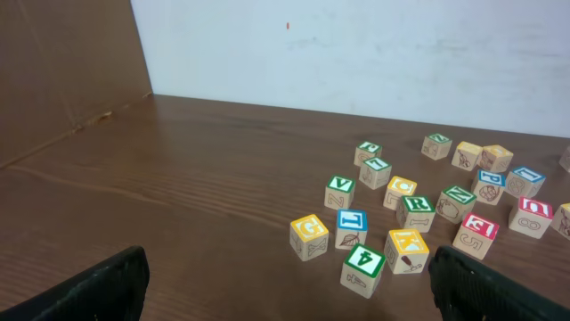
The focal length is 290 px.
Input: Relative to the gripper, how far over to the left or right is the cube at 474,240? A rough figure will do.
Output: Best guess: 19 cm to the right.
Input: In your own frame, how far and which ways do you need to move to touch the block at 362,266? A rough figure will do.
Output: About 7 cm to the right, 12 cm down and 12 cm forward.
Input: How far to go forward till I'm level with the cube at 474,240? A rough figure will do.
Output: 16 cm in the pointing direction.
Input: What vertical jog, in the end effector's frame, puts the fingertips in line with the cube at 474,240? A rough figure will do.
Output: In the gripper's own frame, the vertical correction needed to align with the cube at 474,240 is 13 cm down.
